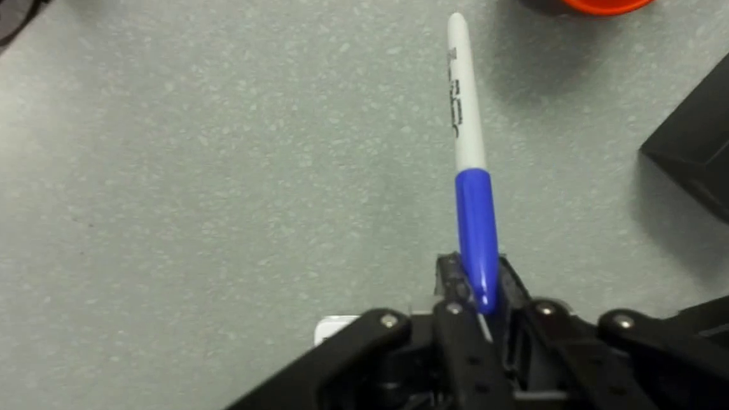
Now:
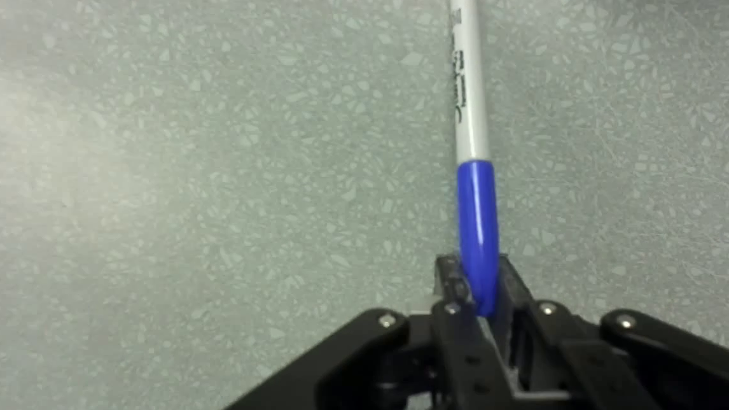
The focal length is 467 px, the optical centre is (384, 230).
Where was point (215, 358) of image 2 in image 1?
[265, 286]
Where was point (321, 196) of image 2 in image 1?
[341, 195]
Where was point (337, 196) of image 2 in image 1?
[351, 196]
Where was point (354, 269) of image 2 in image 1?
[357, 237]
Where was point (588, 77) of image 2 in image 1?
[491, 147]
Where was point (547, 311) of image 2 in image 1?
on the gripper
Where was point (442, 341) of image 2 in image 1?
on the gripper
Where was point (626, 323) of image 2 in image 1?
on the gripper
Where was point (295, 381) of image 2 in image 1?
on the gripper
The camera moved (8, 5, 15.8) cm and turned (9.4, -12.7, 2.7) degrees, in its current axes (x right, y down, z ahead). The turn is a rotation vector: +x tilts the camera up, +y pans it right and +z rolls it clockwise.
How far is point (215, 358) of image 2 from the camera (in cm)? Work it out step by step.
In image 1: (265, 286)
Lens distortion: small
Corrected for the turn = (265, 286) rotated by (-9.4, 12.7, -2.7) degrees = (374, 366)
Parallax in x = 374 - 215 = 159 px
Pixels from centre = 374 - 384 = -10 px
Depth = (focal length * move right - pixels from centre * move ahead) / parallax = (467 * 8 - (-10) * 15.8) / 159 = (3736 - (-158)) / 159 = 3894 / 159 = 24.5 cm
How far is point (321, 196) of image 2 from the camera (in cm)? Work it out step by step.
In image 1: (341, 195)
Lens distortion: small
Corrected for the turn = (341, 195) rotated by (-9.4, 12.7, -2.7) degrees = (445, 272)
Parallax in x = 445 - 321 = 124 px
Pixels from centre = 445 - 384 = 61 px
Depth = (focal length * move right - pixels from centre * move ahead) / parallax = (467 * 8 - 61 * 15.8) / 124 = (3736 - 963.8) / 124 = 2772.2 / 124 = 22.4 cm
